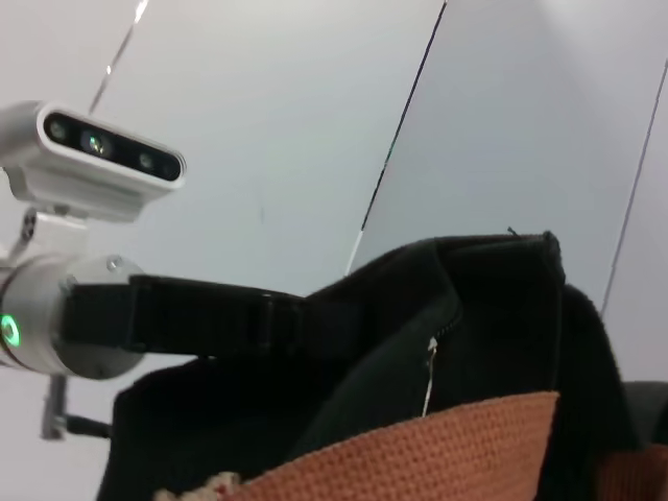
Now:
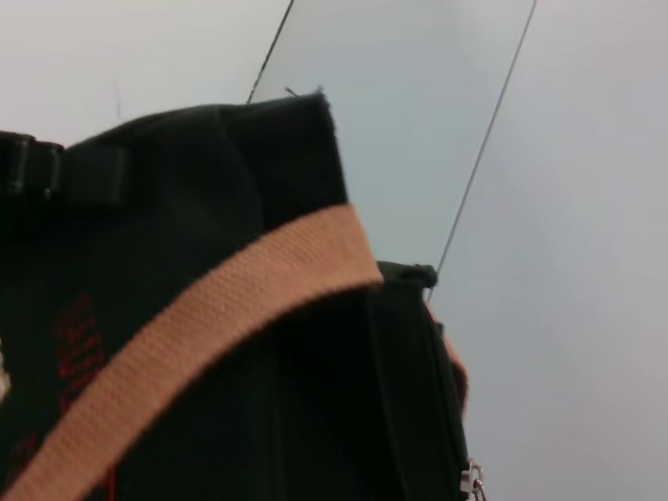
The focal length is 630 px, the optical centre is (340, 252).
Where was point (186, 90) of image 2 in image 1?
[321, 194]
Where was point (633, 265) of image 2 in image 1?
out of view
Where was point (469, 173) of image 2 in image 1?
[616, 252]
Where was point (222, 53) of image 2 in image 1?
[351, 156]
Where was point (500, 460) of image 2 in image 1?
out of view
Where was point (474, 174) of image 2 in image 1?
[622, 253]
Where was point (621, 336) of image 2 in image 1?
out of view
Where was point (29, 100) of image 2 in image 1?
[188, 220]
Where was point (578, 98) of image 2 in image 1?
out of view
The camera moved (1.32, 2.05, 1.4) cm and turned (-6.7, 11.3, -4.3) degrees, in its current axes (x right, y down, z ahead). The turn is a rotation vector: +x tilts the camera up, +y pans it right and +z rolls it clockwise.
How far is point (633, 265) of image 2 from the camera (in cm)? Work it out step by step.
Match in image 1: out of view, so can't triangulate
Depth ≈ 53.8 cm
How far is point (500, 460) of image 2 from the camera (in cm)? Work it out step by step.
Match in image 1: out of view, so can't triangulate
Depth ≈ 52.6 cm
